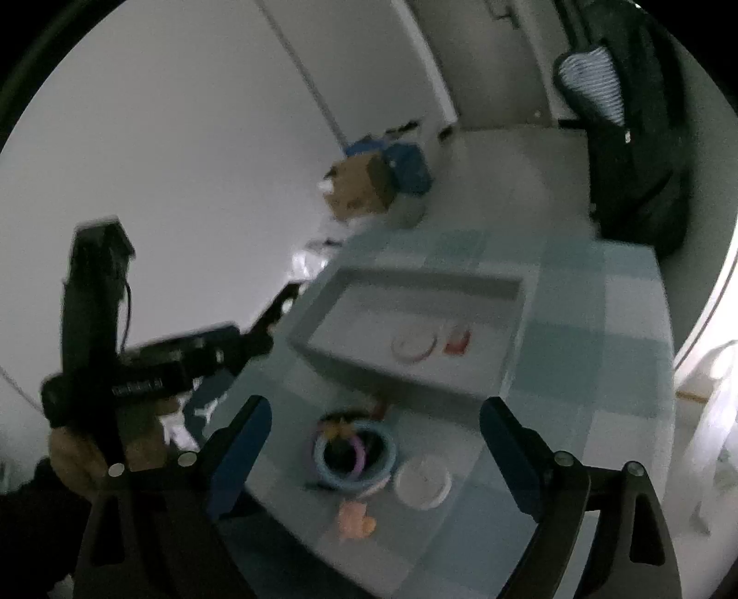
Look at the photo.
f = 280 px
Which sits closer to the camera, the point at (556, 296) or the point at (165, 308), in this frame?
The point at (556, 296)
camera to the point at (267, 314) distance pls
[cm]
110.9 cm
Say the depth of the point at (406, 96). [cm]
152.9 cm
